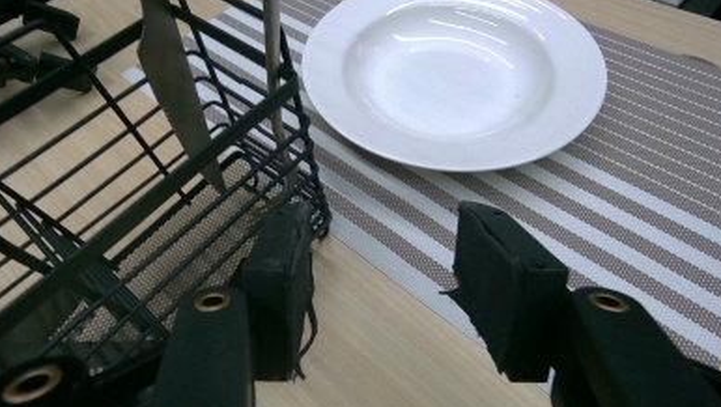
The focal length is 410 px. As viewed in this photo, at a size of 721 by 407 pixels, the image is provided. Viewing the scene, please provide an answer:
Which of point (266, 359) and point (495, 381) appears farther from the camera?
point (495, 381)

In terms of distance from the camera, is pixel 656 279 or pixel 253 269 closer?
pixel 253 269

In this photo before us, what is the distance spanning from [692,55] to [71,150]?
498mm

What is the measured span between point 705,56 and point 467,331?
0.31m

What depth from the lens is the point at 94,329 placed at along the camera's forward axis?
225 millimetres

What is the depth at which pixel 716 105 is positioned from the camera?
12.00 inches

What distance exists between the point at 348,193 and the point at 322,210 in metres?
0.05

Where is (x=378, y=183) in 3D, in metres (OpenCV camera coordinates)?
(0.012, -0.013, 0.276)

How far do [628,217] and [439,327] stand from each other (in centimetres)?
14.1

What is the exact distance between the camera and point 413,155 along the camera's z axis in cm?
24.5

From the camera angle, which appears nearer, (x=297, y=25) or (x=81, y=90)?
(x=81, y=90)

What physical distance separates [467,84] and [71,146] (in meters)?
0.31

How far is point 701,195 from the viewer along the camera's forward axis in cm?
26.2

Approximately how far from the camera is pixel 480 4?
334mm

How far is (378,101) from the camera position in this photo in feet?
1.00

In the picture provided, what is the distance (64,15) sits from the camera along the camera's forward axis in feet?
1.18

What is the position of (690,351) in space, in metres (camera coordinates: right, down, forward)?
(0.169, 0.076, 0.212)

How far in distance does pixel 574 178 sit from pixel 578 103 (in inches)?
1.90

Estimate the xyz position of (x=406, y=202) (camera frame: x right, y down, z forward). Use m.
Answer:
(0.030, -0.001, 0.267)

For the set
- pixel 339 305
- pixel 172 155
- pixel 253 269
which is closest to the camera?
pixel 253 269

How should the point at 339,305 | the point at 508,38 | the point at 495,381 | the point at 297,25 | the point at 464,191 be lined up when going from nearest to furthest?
the point at 495,381 → the point at 339,305 → the point at 464,191 → the point at 508,38 → the point at 297,25

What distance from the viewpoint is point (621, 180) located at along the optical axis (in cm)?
27.1

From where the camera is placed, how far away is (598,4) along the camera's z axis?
1.247 ft
